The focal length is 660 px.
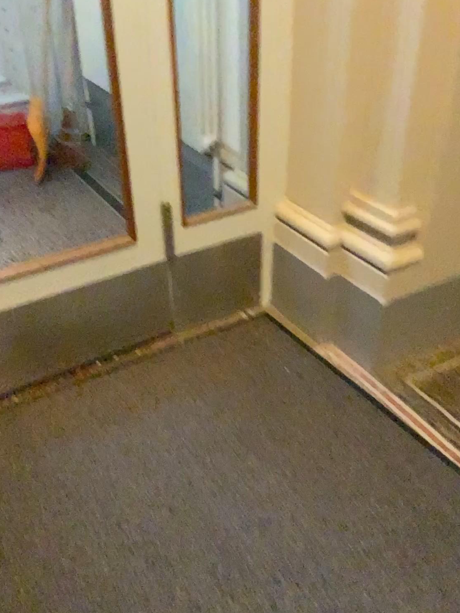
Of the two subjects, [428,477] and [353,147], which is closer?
[428,477]

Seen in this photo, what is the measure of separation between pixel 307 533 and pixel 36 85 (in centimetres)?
328

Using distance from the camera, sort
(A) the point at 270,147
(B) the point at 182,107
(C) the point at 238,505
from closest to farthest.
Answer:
(C) the point at 238,505, (A) the point at 270,147, (B) the point at 182,107

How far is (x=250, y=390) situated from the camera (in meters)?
2.13

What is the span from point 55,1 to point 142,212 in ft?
7.54

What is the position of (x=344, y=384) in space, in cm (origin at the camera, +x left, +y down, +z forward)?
(-37, 25, 216)

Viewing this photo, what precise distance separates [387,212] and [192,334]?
79 cm

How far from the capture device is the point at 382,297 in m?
2.08

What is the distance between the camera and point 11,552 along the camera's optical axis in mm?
1612

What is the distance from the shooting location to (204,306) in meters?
2.44

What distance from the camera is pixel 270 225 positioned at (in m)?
2.35

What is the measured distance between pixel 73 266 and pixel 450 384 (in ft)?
4.15

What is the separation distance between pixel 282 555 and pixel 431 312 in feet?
3.44

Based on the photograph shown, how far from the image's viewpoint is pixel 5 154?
3666mm

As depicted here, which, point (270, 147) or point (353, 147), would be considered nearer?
point (353, 147)

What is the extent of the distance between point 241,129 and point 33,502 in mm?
1695

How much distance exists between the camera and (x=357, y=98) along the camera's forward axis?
6.46 ft

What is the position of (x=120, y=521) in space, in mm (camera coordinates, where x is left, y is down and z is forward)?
(285, 559, 1693)

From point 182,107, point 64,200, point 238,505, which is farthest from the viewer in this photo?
point 64,200

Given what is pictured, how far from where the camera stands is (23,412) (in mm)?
2066

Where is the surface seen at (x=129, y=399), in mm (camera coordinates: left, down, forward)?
(321, 299, 2100)

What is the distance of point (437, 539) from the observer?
165 centimetres

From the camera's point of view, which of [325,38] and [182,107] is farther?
[182,107]
